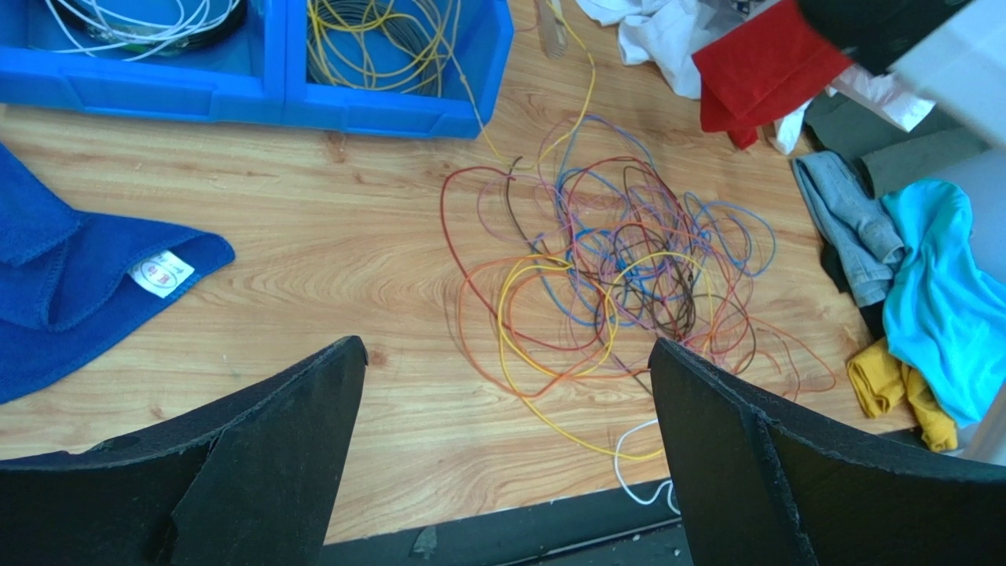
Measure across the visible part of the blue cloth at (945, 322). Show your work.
Actual span ≈ 30.4 cm
Edges: (942, 181), (947, 412)
Span in the image = √((947 − 942)² + (412 − 181)²) = 231 px
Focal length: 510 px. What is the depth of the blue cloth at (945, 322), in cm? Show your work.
Depth = focal length × actual span ÷ span in the image = 510 × 30.4 ÷ 231 = 67.1 cm
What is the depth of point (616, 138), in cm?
55.3
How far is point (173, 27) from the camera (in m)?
0.35
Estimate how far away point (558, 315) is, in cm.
44.8
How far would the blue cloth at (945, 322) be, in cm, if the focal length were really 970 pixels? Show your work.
Depth = focal length × actual span ÷ span in the image = 970 × 30.4 ÷ 231 = 127.7 cm
